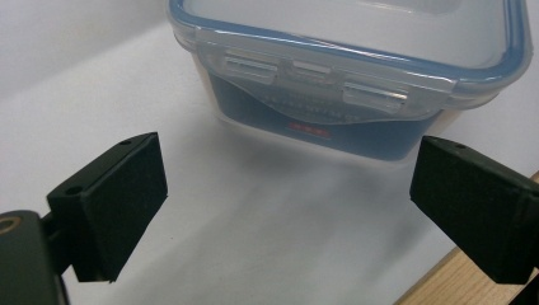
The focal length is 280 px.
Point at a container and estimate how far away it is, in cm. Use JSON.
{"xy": [337, 73], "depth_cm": 8.7}
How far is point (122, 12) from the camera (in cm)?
20.7
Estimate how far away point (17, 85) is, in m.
0.175
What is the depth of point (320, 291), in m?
0.113
